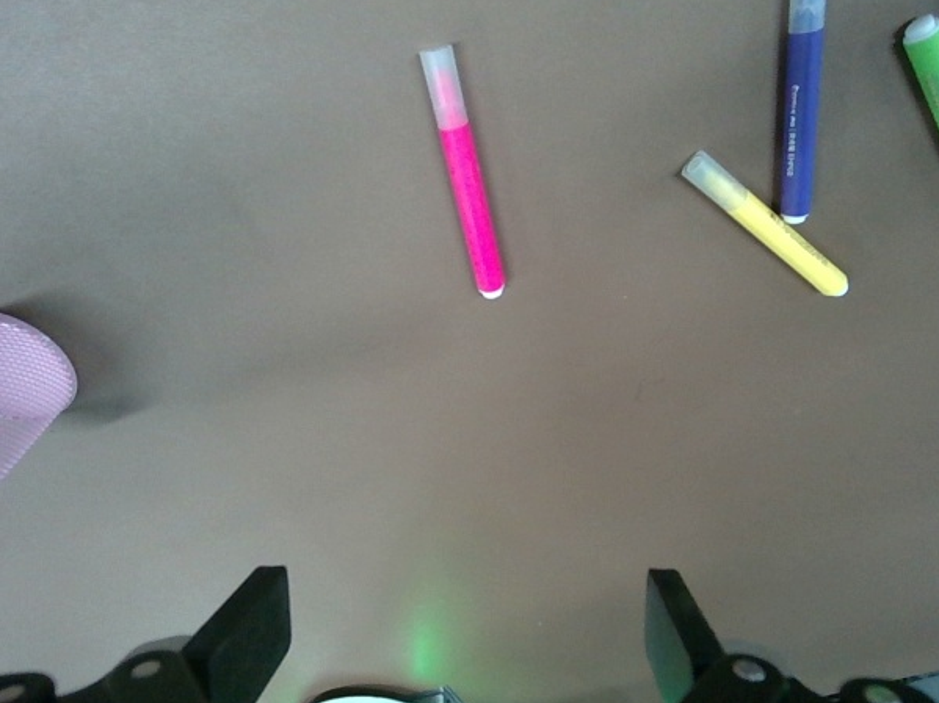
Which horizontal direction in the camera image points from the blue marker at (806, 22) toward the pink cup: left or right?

left

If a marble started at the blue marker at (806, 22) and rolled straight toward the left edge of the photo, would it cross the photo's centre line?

yes

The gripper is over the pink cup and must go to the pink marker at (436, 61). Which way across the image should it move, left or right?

right

